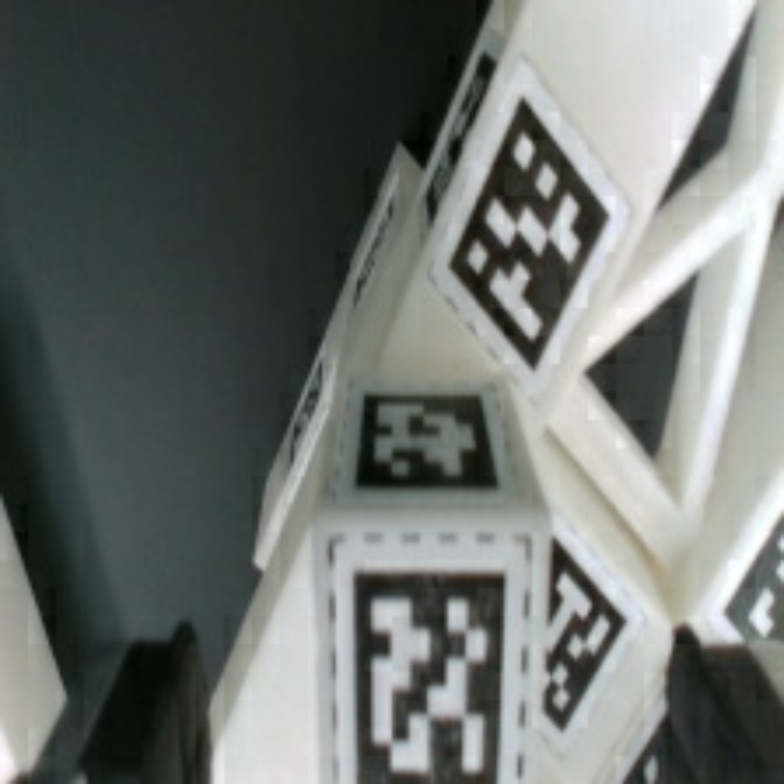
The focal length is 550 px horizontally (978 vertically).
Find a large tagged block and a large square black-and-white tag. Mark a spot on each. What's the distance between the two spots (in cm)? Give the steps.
Large tagged block: at (411, 568), depth ≈ 7.5 cm
Large square black-and-white tag: at (544, 225), depth ≈ 9.4 cm
Gap across the image ≈ 3.7 cm
Depth gap = 9.4 - 7.5 = 1.9 cm
Distance = √(gap across the image² + depth gap²) = √(3.7² + 1.9²) = 4.2 cm
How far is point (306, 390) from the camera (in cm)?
19.6
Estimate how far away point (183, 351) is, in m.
0.20
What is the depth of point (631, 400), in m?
0.21
